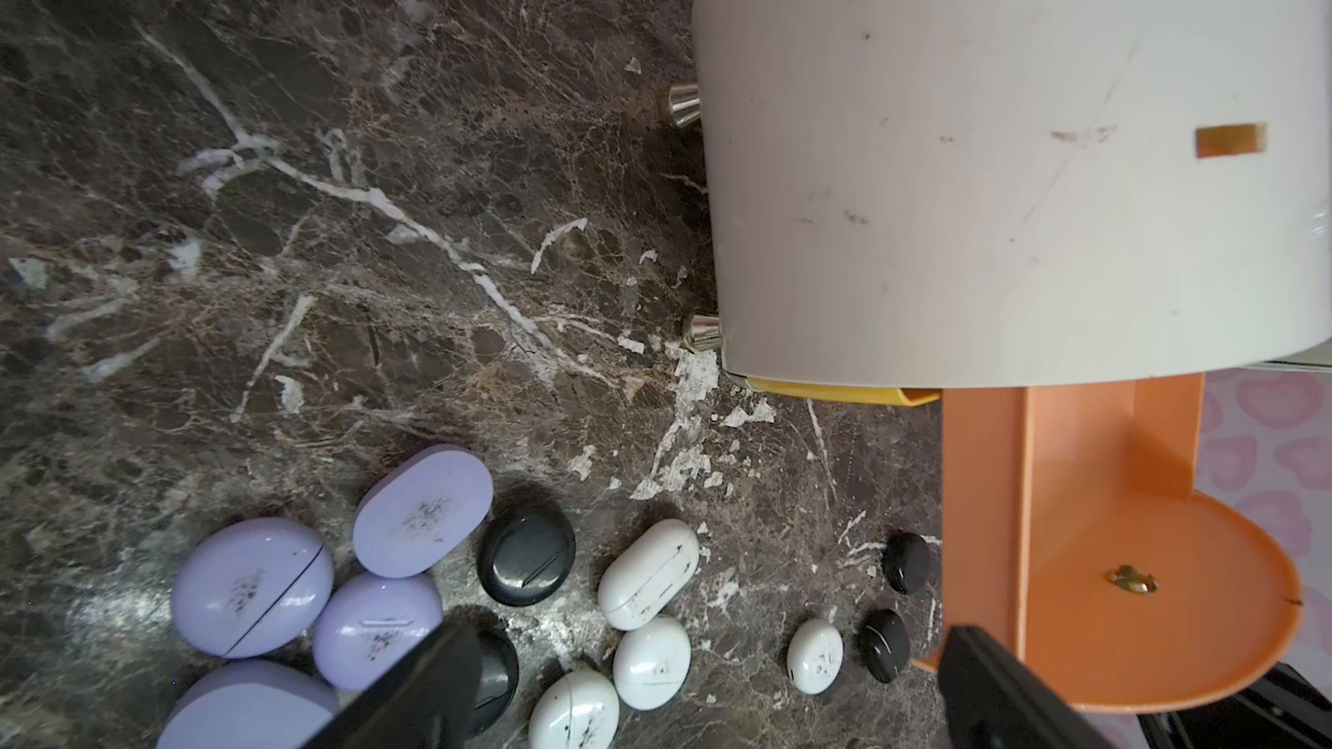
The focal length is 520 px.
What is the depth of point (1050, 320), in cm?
14.1
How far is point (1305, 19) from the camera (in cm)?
13.7
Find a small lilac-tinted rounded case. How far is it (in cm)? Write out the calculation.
Position in the image: (251, 586)
Edges: (222, 529), (280, 645)
Apparent size = √((280 - 222)² + (645 - 529)²) = 130 px
Real size ≈ 4.9 cm
Distance = focal length · real size / apparent size = 520 · 4.9 / 130 = 19.6 cm
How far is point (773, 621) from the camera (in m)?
0.379
